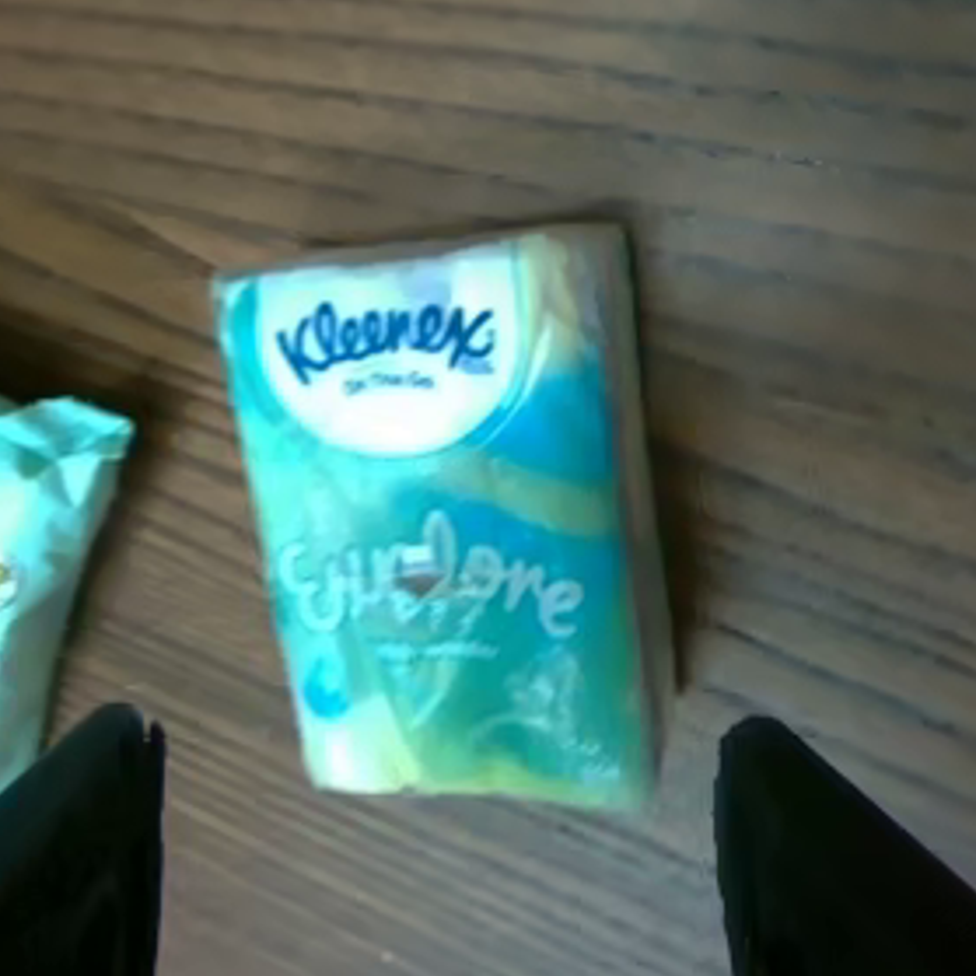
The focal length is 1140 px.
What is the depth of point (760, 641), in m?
0.16
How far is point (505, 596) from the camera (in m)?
0.14
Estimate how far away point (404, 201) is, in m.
0.17
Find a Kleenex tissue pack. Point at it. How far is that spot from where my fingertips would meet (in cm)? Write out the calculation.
Where the fingertips would meet: pixel (467, 770), depth ≈ 9.5 cm
Kleenex tissue pack: pixel (453, 519), depth ≈ 13.7 cm
Ahead = object depth - fingertip depth = 13.7 - 9.5 = 4.2 cm
Right of the fingertips ≈ -0.2 cm
Down from the fingertips ≈ -1.5 cm
Straight-line distance = √(ahead² + right² + down²) = √(4.2² + (-0.2)² + (-1.5)²) = 4.5 cm
